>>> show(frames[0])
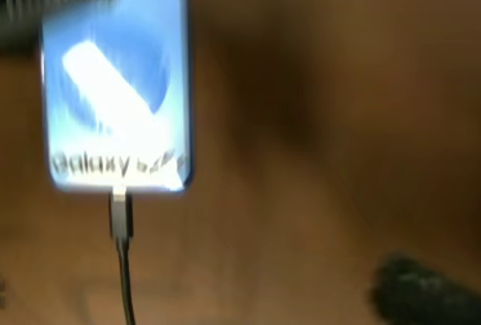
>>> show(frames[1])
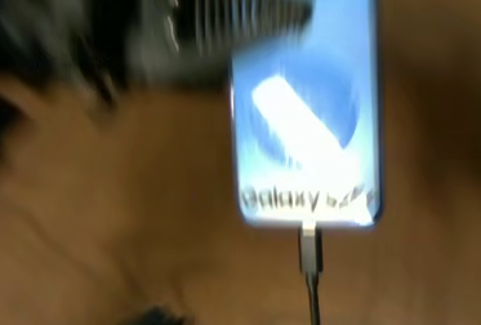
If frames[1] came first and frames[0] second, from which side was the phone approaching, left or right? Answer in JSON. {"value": "right"}
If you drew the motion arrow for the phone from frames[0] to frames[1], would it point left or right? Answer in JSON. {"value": "right"}
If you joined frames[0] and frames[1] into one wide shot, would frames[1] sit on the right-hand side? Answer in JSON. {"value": "no"}
